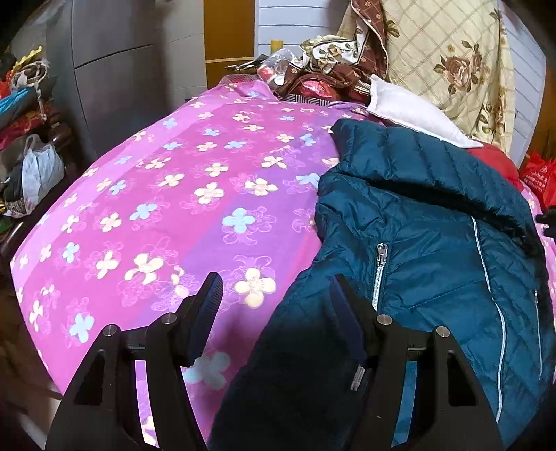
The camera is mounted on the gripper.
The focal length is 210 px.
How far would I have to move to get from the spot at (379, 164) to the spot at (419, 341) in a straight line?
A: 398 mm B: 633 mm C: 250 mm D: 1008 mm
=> C
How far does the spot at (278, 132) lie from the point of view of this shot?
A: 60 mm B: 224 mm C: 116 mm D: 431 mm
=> D
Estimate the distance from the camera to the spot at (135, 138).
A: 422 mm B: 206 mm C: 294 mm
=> A
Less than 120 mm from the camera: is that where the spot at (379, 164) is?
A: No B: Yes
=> A
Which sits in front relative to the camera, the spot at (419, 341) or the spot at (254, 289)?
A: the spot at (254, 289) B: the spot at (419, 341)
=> B
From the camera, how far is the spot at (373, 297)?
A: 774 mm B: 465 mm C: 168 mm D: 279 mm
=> C
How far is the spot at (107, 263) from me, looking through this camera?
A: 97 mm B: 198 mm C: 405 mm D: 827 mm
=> B
